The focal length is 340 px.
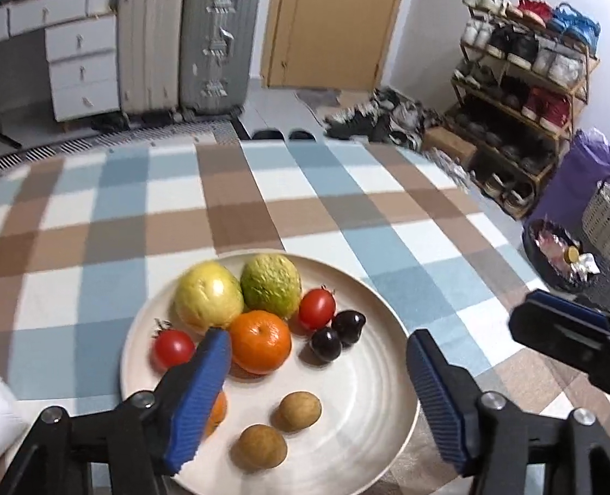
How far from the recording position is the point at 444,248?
1.185 ft

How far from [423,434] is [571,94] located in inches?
56.79

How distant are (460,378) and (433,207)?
372 mm

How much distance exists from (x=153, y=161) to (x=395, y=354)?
37.0 cm

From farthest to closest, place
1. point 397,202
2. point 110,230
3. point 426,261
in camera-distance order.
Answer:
1. point 397,202
2. point 426,261
3. point 110,230

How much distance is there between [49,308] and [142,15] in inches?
56.59

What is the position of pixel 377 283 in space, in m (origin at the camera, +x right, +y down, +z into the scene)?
(0.067, 0.034, 0.306)

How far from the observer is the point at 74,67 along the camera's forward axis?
1.083 m

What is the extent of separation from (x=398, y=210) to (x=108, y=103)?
60.02 inches

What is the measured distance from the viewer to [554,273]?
627 millimetres

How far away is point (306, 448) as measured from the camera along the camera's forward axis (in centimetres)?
18.5

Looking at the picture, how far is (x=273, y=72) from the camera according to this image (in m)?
2.015

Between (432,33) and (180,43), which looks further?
(432,33)

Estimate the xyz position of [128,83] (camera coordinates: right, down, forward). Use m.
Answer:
(-0.830, -0.757, 1.264)

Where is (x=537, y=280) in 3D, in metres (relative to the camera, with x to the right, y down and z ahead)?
(0.291, 0.043, 0.345)

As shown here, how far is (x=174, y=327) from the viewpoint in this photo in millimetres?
228

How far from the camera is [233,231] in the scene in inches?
12.89

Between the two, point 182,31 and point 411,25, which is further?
point 411,25

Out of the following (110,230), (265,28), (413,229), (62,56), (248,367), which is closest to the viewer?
(248,367)

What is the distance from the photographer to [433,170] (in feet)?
1.668

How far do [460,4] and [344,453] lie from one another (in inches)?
91.53

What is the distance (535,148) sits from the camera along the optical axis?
124.3 cm

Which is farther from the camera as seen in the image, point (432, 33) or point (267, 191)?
point (432, 33)
